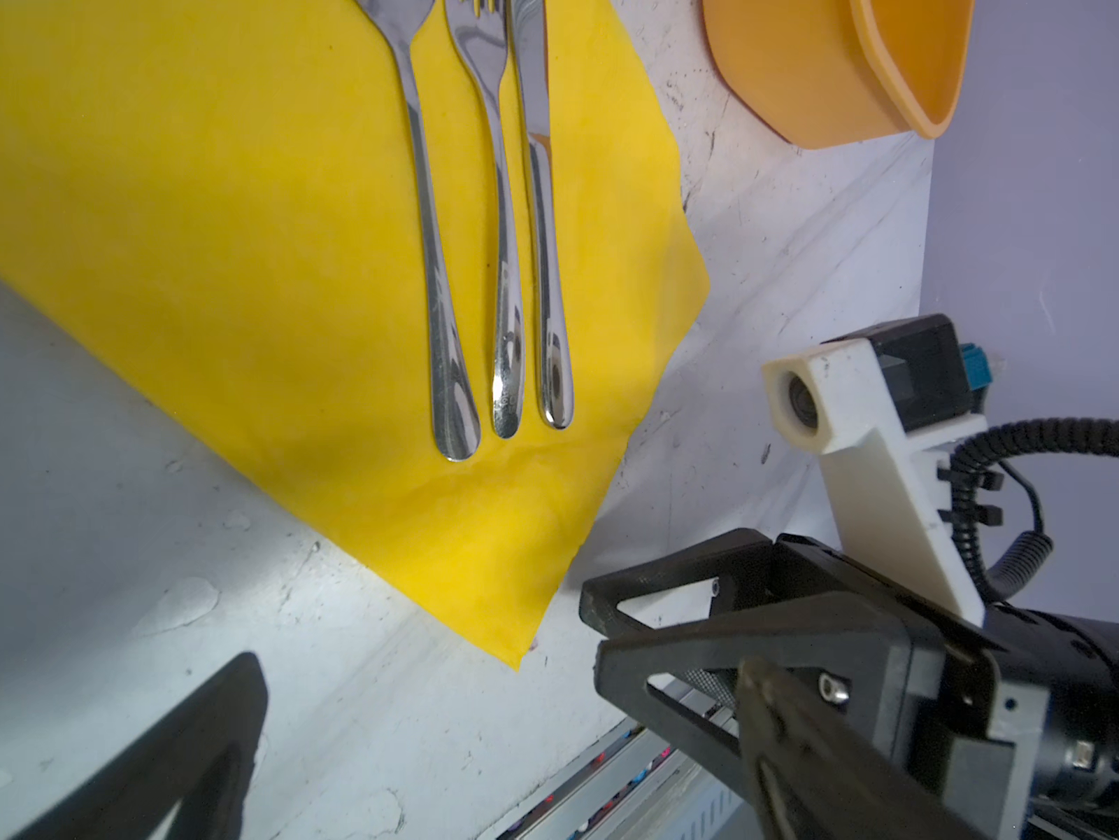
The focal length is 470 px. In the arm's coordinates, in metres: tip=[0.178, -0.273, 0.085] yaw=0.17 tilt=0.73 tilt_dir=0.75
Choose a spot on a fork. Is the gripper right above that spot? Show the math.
Fork: pixel (507, 369)
Going straight down, the gripper lands at: (376, 577)
Error right in the picture: about 0.048 m
Error up in the picture: about 0.059 m
Picture right, in the arm's axes = (cos(yaw), sin(yaw)) = (cos(0.17), sin(0.17)) = (0.986, 0.169)
Picture up, in the arm's axes = (-sin(yaw), cos(yaw)) = (-0.169, 0.986)
Move = error right * picture right + error up * picture up = 0.048 * (0.986, 0.169) + 0.059 * (-0.169, 0.986) = (0.037, 0.066) m
New position = tip + move = (0.178, -0.273) + (0.037, 0.066) = (0.215, -0.207) m
Distance to move = sqrt(0.037^2 + 0.066^2) = 0.076 m
Lined up (within 0.02 m)? 0.076 >= 0.02, so no
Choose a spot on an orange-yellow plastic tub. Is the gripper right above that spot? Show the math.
Orange-yellow plastic tub: pixel (847, 71)
Going straight down, the gripper lands at: (376, 577)
Error right in the picture: about 0.182 m
Error up in the picture: about 0.172 m
Picture right, in the arm's axes = (cos(yaw), sin(yaw)) = (cos(0.17), sin(0.17)) = (0.986, 0.169)
Picture up, in the arm's axes = (-sin(yaw), cos(yaw)) = (-0.169, 0.986)
Move = error right * picture right + error up * picture up = 0.182 * (0.986, 0.169) + 0.172 * (-0.169, 0.986) = (0.150, 0.200) m
New position = tip + move = (0.178, -0.273) + (0.150, 0.200) = (0.328, -0.073) m
Distance to move = sqrt(0.150^2 + 0.200^2) = 0.250 m
Lined up (within 0.02 m)? 0.250 >= 0.02, so no
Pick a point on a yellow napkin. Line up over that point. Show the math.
Yellow napkin: pixel (162, 155)
Going straight down, the gripper lands at: (376, 577)
Error right in the picture: about -0.047 m
Error up in the picture: about 0.103 m
Picture right, in the arm's axes = (cos(yaw), sin(yaw)) = (cos(0.17), sin(0.17)) = (0.986, 0.169)
Picture up, in the arm's axes = (-sin(yaw), cos(yaw)) = (-0.169, 0.986)
Move = error right * picture right + error up * picture up = -0.047 * (0.986, 0.169) + 0.103 * (-0.169, 0.986) = (-0.064, 0.094) m
New position = tip + move = (0.178, -0.273) + (-0.064, 0.094) = (0.114, -0.179) m
Distance to move = sqrt((-0.064)^2 + 0.094^2) = 0.114 m
Lined up already (within 0.02 m)? 0.114 >= 0.02, so no
